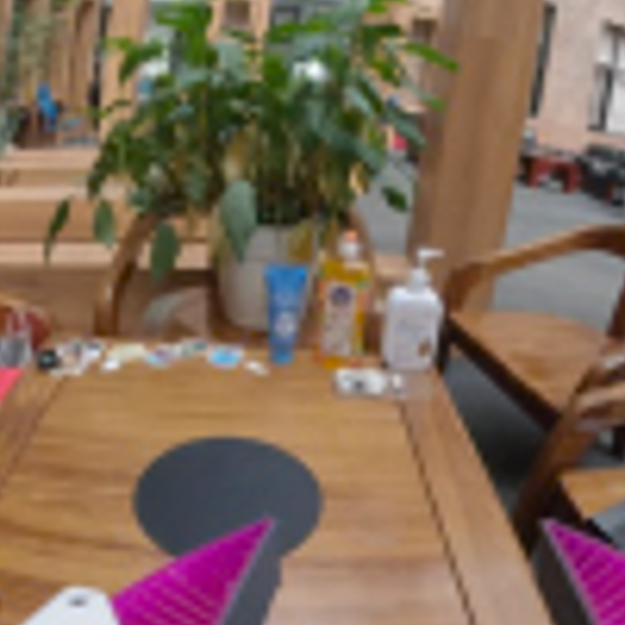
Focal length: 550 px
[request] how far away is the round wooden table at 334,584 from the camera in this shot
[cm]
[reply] roughly 48.2 cm
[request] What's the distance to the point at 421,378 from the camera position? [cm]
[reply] roughly 85.7 cm
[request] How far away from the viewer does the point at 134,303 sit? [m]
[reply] roughly 1.868 m
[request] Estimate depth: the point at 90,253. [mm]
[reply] roughly 1954 mm
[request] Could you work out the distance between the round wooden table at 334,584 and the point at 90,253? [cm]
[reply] roughly 177.6 cm
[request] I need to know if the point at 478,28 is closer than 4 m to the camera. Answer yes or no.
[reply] yes
